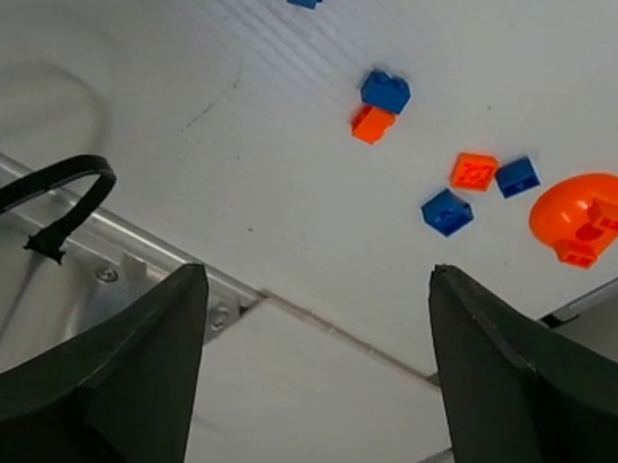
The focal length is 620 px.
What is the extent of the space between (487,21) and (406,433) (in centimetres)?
29.3

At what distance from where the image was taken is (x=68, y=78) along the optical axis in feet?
0.745

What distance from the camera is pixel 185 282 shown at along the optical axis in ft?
0.431

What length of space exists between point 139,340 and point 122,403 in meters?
0.012

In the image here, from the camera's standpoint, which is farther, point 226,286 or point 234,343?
point 234,343

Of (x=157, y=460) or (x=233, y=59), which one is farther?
(x=233, y=59)

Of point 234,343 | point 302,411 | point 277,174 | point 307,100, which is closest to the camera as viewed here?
point 307,100

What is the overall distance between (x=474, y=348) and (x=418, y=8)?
0.454ft

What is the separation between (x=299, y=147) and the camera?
0.251m

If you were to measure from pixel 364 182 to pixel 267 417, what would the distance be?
20.2cm

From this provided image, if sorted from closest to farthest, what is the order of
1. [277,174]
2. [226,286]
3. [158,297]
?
[158,297] → [277,174] → [226,286]

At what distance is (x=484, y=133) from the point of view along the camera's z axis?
0.804ft

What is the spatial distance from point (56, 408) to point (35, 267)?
7.86 inches

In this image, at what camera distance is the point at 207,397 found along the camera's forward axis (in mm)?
385

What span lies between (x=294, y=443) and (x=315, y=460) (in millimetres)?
30

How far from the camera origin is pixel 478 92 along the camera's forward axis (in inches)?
9.08

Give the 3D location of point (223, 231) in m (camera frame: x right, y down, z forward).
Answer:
(-0.039, 0.000, 0.288)

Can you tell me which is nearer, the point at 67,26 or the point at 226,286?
the point at 67,26

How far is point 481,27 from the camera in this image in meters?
0.211

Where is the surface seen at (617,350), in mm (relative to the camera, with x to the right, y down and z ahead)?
(186, 72, 374)

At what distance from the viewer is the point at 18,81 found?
0.229 metres

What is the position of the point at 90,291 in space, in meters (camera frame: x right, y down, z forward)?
(-0.092, 0.025, 0.268)

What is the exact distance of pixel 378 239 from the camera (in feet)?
0.954
